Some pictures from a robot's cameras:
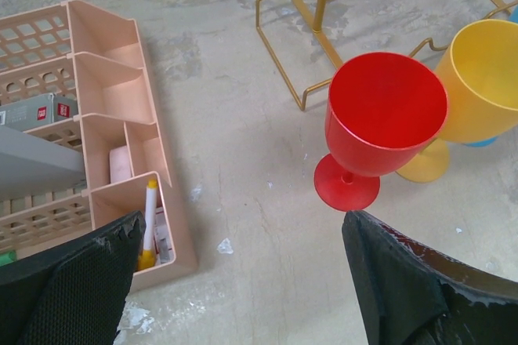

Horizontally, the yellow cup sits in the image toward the right.
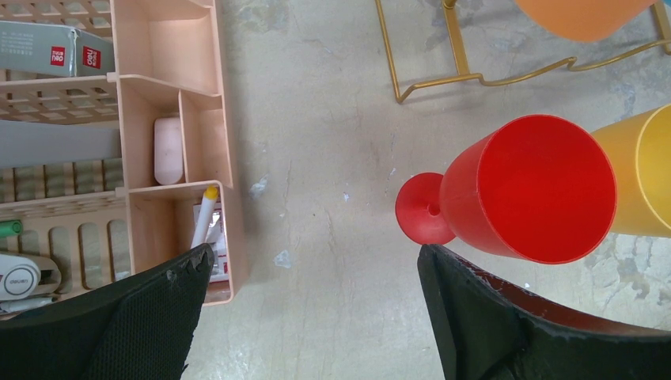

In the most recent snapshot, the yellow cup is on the right.
